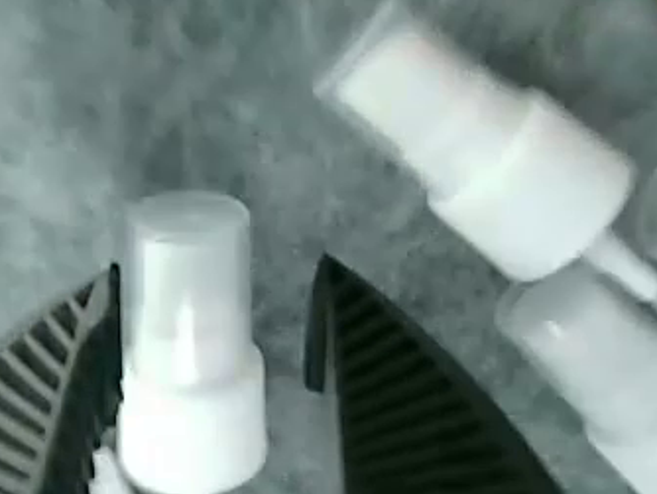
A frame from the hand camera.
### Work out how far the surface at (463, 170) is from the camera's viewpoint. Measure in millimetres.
131

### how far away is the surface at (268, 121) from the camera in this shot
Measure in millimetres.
134

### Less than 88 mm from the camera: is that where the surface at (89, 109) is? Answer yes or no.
No.

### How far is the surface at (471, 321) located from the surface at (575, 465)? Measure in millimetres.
32

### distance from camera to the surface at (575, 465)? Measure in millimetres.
159

